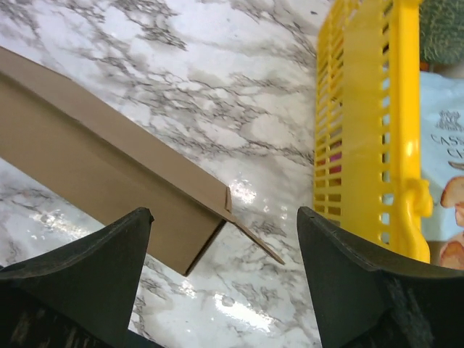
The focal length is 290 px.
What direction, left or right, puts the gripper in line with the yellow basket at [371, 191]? right
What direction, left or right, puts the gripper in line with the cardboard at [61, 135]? left
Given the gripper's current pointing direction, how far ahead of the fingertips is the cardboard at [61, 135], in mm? 74
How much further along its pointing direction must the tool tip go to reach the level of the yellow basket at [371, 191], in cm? 6.6
